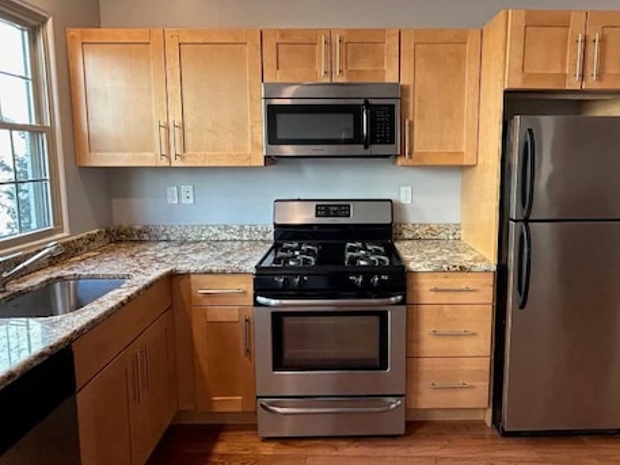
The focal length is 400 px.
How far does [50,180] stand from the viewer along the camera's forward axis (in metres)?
2.31

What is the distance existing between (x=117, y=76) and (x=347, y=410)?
87.3 inches

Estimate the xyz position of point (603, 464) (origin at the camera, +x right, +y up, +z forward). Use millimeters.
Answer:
(1416, -1112, 1887)

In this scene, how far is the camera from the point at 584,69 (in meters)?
1.79

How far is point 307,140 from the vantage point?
2.24 metres

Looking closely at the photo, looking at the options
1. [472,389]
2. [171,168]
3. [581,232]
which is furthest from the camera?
[171,168]

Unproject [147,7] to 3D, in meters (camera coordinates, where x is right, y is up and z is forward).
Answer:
(-1.00, 1.41, 2.48)

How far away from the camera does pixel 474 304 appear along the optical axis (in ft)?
6.69

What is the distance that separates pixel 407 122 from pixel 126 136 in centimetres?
162

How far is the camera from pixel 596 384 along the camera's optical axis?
77.3 inches

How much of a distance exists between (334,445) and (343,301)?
76cm

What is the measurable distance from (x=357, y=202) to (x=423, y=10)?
1282 millimetres

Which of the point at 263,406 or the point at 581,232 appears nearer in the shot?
the point at 581,232

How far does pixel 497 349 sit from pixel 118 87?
2.56m

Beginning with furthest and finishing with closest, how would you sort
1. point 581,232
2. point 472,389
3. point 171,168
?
1. point 171,168
2. point 472,389
3. point 581,232

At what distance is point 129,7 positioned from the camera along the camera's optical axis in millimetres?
2496

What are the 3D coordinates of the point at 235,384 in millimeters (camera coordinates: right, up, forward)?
(-378, -789, 2244)

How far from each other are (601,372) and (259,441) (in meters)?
1.79

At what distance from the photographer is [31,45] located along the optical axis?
7.17 ft

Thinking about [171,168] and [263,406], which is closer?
[263,406]

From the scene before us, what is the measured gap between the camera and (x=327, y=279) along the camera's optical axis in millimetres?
2005

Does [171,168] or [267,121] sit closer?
[267,121]

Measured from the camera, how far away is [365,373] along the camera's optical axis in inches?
82.4
